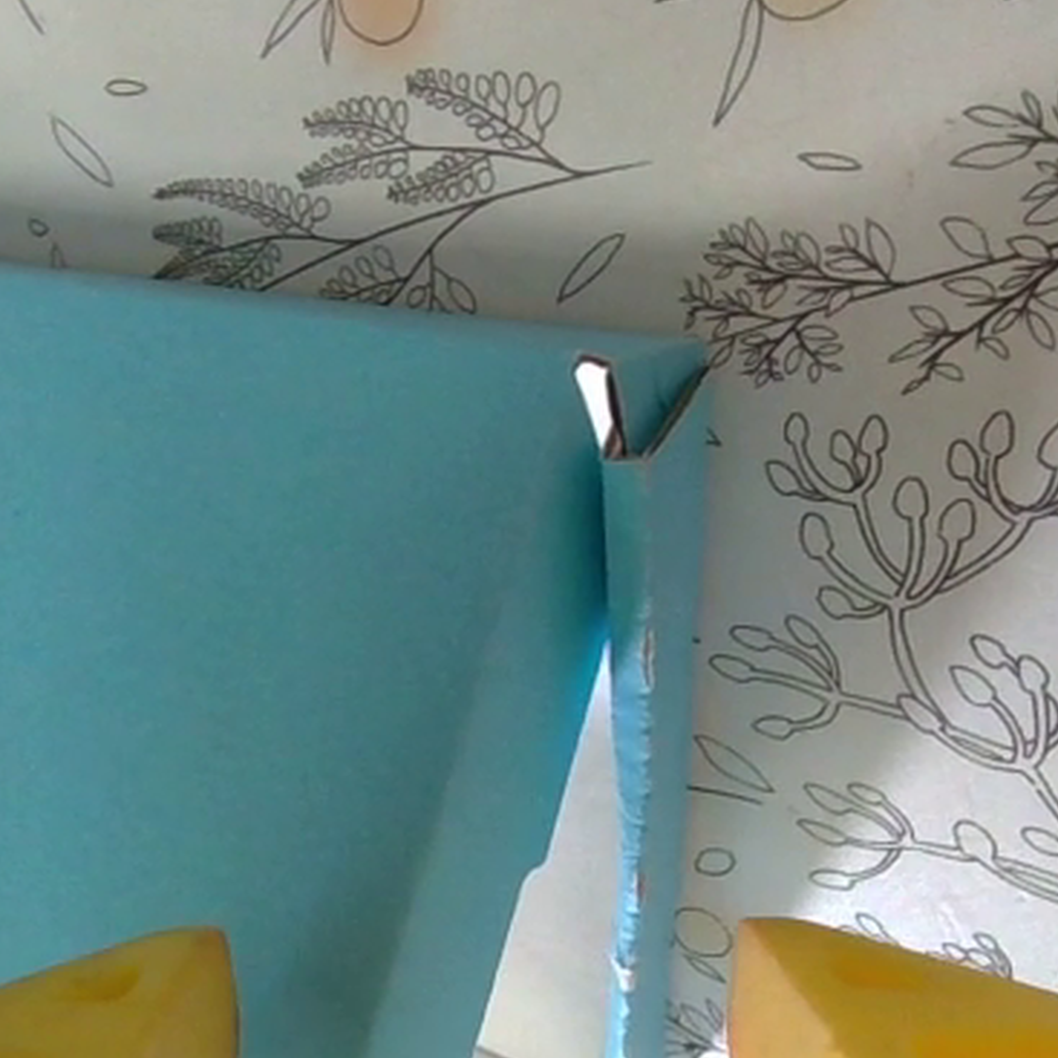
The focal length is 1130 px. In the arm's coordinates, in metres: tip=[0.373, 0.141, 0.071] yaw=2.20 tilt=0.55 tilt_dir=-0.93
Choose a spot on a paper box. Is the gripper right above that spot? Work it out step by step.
Paper box: at (15, 621)
Going straight down, the gripper lands at: (674, 728)
Error right in the image ≈ -0.064 m
Error up in the image ≈ 0.013 m
Image right, in the arm's axes = (cos(yaw), sin(yaw)) = (cos(2.20), sin(2.20)) = (-0.589, 0.808)
Image up, in the arm's axes = (-sin(yaw), cos(yaw)) = (-0.808, -0.589)
Move = error right * image right + error up * image up = -0.064 * (-0.589, 0.808) + 0.013 * (-0.808, -0.589) = (0.027, -0.059) m
Target = tip + move = (0.373, 0.141) + (0.027, -0.059) = (0.400, 0.082) m
Distance to move = sqrt(0.027^2 + (-0.059)^2) = 0.065 m
Lined up (within 0.02 m)? 0.065 >= 0.02, so no
